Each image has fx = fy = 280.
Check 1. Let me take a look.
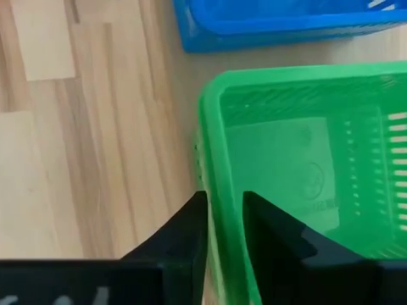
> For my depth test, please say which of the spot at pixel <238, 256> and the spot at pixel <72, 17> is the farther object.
the spot at pixel <72, 17>
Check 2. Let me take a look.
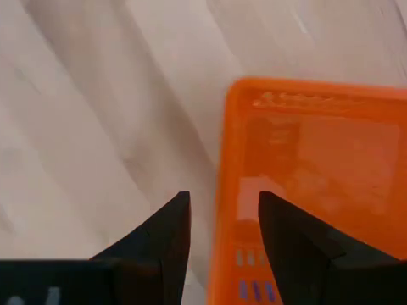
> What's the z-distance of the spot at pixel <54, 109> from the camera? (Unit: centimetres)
16.6 centimeters
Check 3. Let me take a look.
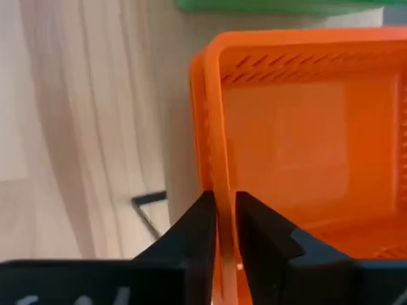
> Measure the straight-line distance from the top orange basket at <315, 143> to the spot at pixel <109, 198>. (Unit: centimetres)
21.3 centimeters
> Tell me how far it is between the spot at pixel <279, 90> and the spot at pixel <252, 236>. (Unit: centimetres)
11.5 centimeters
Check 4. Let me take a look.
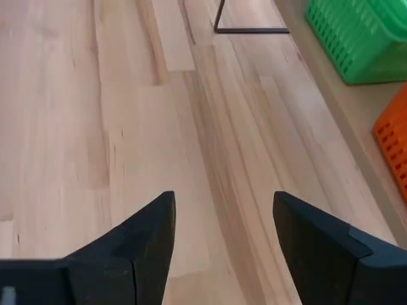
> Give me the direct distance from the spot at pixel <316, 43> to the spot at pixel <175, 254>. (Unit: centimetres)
24.2 centimeters
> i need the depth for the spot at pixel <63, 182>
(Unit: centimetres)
29.1 centimeters
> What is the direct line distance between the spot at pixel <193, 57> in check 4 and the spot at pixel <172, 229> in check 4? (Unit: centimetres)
36.0 centimeters
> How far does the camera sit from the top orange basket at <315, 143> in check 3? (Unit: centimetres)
18.4 centimeters
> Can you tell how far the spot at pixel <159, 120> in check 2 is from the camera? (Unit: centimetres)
16.5 centimeters
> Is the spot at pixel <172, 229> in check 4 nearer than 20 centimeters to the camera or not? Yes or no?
yes
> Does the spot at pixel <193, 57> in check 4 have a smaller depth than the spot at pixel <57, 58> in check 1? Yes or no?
no
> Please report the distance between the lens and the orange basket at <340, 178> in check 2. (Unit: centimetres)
16.8 centimeters
